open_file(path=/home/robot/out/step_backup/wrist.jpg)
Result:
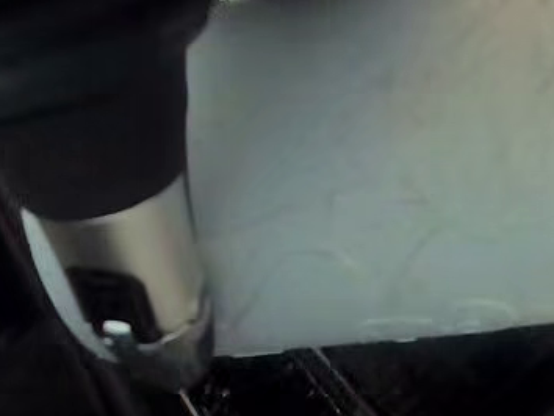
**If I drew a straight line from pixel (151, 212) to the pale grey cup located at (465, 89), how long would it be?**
5cm

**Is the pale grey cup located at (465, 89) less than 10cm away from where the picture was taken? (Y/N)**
Y

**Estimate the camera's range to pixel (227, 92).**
8cm

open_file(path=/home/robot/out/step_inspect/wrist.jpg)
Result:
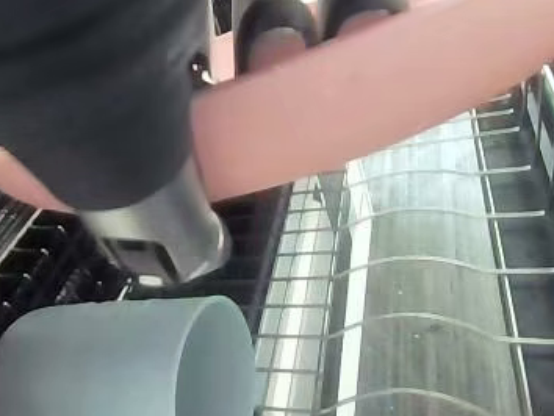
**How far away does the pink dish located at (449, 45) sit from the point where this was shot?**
9cm

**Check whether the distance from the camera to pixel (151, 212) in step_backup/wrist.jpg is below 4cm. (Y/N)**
N

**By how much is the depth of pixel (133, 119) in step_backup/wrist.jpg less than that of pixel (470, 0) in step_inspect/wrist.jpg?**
4cm

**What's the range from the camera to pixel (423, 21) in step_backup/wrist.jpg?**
7cm

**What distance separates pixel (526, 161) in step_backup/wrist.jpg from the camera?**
8cm

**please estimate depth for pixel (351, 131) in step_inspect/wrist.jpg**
10cm

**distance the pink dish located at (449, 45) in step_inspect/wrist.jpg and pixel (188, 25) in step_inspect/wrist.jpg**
5cm

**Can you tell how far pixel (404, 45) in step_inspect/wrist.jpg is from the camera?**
9cm

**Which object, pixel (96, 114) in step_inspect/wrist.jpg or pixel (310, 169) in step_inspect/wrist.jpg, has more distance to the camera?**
Pixel (310, 169) in step_inspect/wrist.jpg

